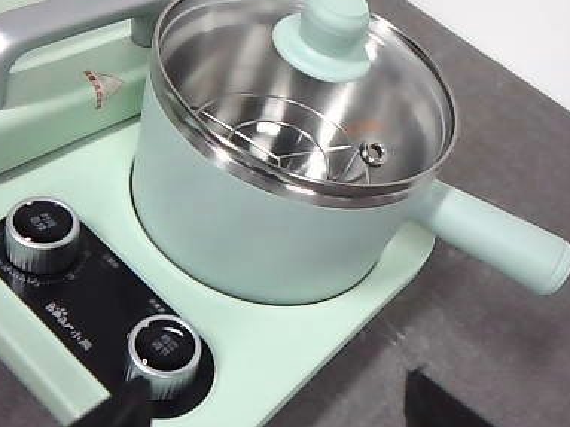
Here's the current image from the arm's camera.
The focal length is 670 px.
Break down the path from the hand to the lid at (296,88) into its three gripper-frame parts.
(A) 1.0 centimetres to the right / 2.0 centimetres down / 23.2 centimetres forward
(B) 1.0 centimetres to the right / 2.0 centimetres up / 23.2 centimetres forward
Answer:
(B)
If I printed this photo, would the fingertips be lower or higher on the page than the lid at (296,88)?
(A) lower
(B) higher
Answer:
(A)
